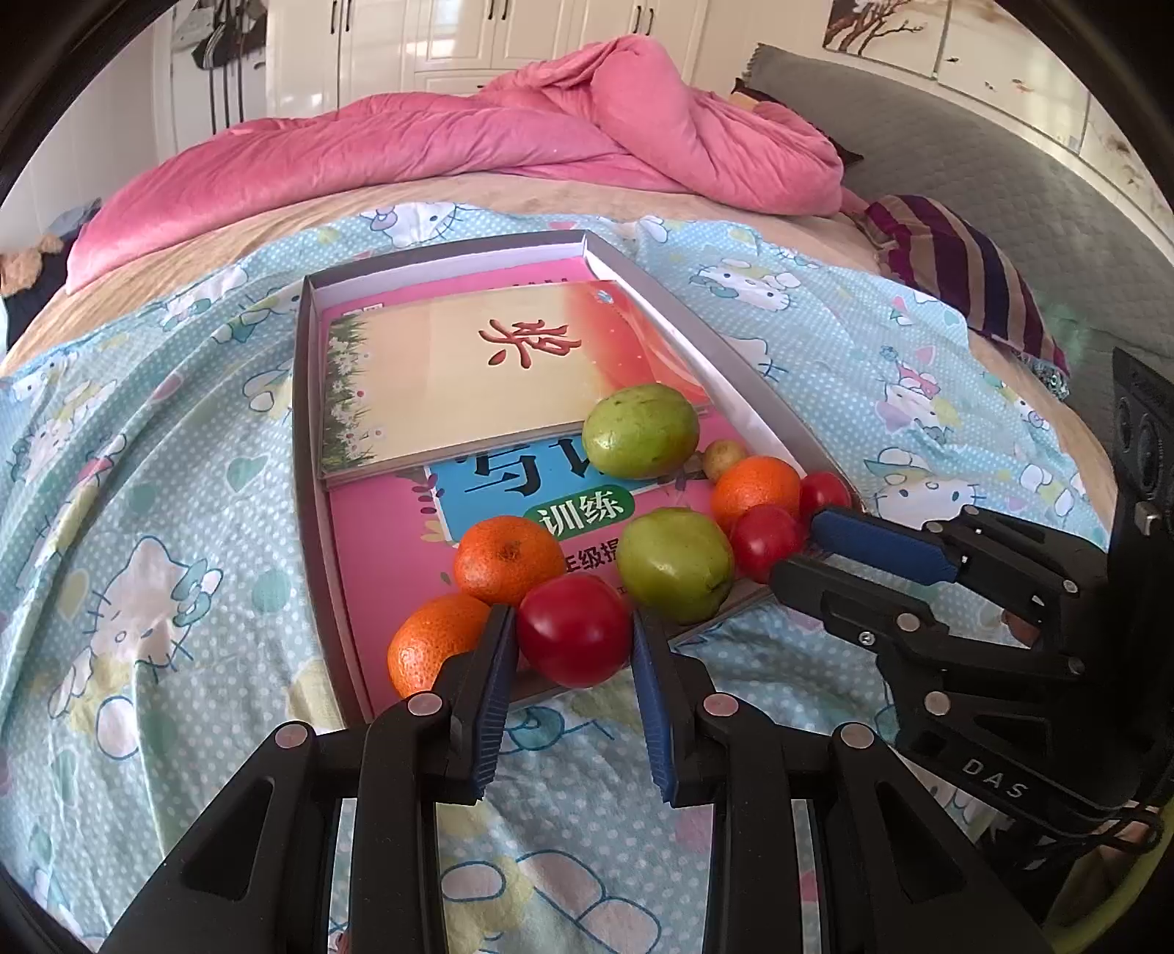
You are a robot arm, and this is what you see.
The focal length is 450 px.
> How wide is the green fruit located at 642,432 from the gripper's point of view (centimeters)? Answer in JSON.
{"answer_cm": 5.2}
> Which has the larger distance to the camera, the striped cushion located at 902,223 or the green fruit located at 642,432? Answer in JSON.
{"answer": "striped cushion"}
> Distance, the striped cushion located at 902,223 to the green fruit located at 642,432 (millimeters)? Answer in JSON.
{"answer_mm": 948}
